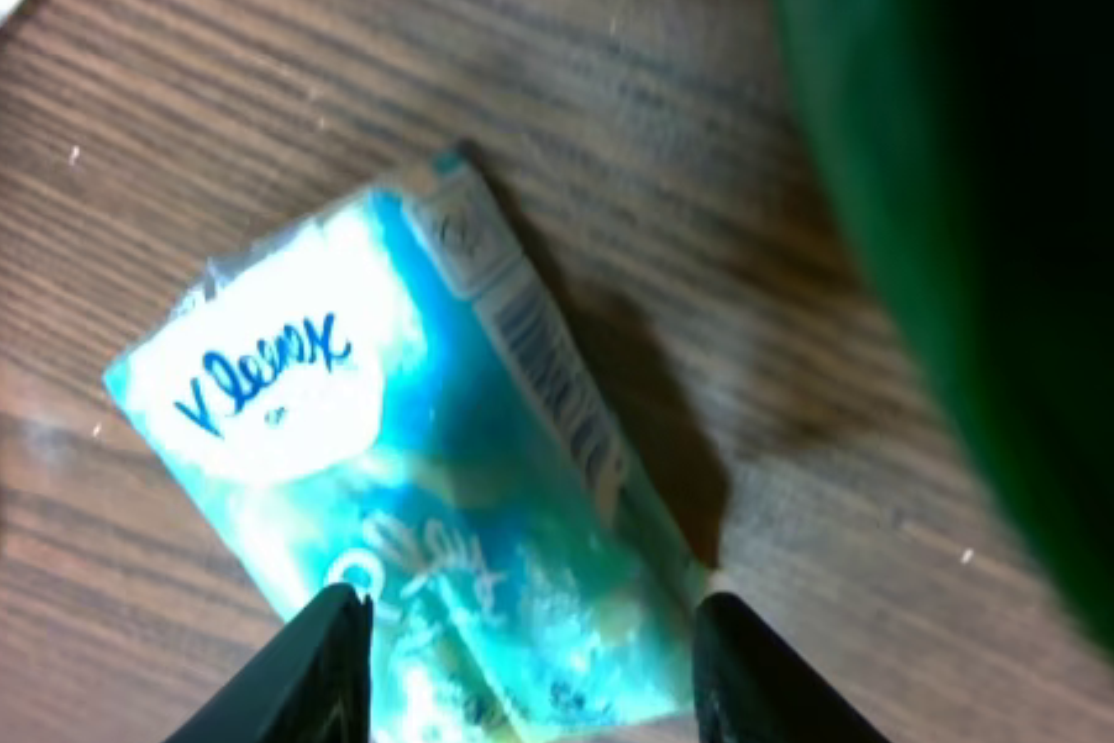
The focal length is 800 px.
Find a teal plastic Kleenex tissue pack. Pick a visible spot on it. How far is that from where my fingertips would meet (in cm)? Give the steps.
Where the fingertips would meet: pixel (552, 631), depth: about 9.5 cm
Teal plastic Kleenex tissue pack: pixel (359, 401), depth: about 9.5 cm
Forward = object depth - fingertip depth = 9.5 - 9.5 = 0.0 cm
Right of the fingertips: about -2.3 cm
Down from the fingertips: about -2.7 cm
Total distance = sqrt(forward^2 + right^2 + down^2) = sqrt(0.0^2 + (-2.3)^2 + (-2.7)^2) = 3.5 cm
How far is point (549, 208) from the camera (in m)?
0.106
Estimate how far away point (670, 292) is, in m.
0.106
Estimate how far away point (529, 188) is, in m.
0.106
